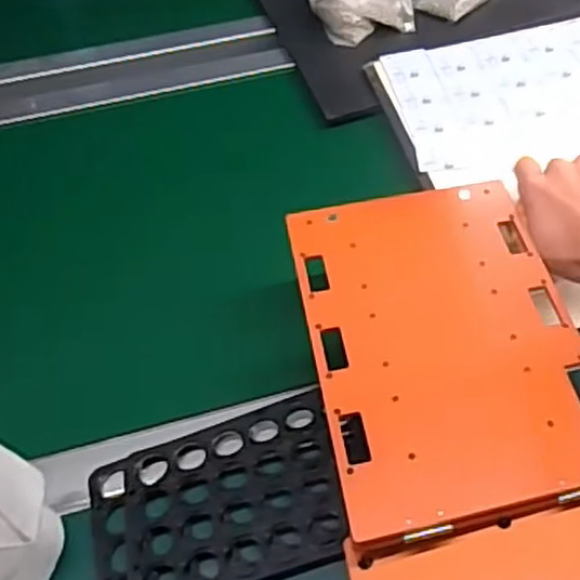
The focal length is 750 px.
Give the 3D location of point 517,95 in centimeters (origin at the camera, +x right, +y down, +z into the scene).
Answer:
(21.3, -18.2, 67.3)

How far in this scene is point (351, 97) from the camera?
2.351 feet

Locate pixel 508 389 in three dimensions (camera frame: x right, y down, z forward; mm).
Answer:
(127, 58, 431)

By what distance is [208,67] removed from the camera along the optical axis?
0.821m

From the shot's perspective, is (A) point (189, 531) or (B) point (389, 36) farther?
(B) point (389, 36)

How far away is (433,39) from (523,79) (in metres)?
0.123

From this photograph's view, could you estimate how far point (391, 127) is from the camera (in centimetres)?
67.6

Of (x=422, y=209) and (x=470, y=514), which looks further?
(x=422, y=209)

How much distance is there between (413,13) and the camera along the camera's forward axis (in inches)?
30.67

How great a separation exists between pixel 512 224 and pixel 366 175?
0.599ft

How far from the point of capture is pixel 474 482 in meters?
0.402

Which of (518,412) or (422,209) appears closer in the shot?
(518,412)

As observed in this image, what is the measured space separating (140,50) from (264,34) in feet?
0.462

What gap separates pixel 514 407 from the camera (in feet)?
1.390

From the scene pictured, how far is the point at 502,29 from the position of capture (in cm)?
75.3

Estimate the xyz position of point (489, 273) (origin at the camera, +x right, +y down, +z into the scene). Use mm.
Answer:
(131, -11, 481)

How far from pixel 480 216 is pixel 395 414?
0.536 ft

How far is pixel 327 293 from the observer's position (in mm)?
486

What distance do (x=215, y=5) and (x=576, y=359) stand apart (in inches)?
40.78

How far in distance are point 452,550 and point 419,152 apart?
0.358 m

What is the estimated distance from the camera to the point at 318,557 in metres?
0.443

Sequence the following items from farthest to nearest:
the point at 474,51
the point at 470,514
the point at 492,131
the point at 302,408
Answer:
the point at 474,51, the point at 492,131, the point at 302,408, the point at 470,514

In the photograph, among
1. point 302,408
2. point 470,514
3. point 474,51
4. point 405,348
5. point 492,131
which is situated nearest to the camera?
point 470,514
